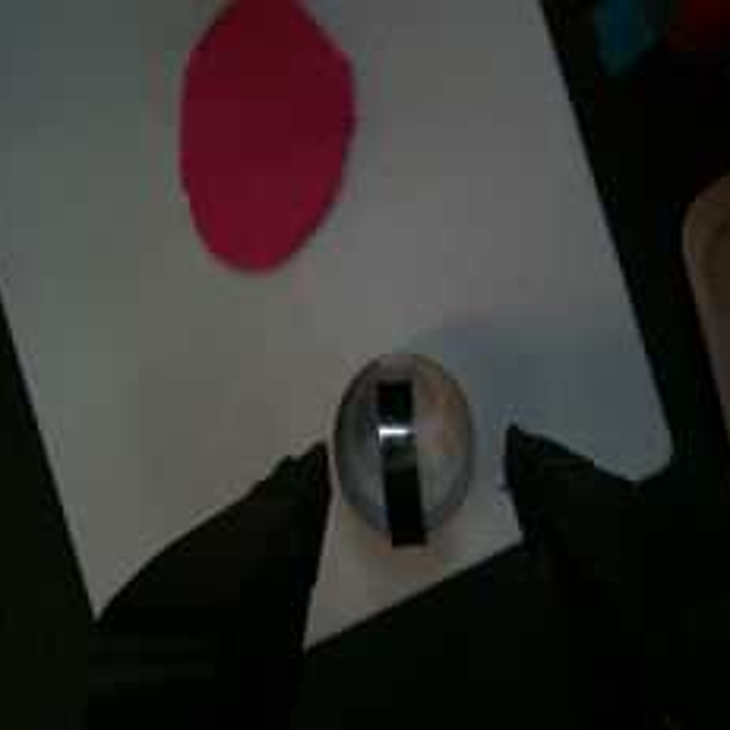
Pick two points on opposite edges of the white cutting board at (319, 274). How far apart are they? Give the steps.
Real span ~ 26.8 cm
Endpoints: (24, 361), (594, 193)
Span in pixels = sqrt((594 - 24)**2 + (361 - 193)**2) = 594 px
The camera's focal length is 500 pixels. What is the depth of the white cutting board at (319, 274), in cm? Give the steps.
Distance = focal length * real span / span in pixels = 500 * 26.8 / 594 = 22.6 cm
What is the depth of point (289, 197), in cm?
22.0
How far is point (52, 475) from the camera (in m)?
0.232
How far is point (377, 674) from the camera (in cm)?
22.9
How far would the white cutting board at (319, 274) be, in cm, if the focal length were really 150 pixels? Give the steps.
Distance = focal length * real span / span in pixels = 150 * 26.8 / 594 = 6.8 cm
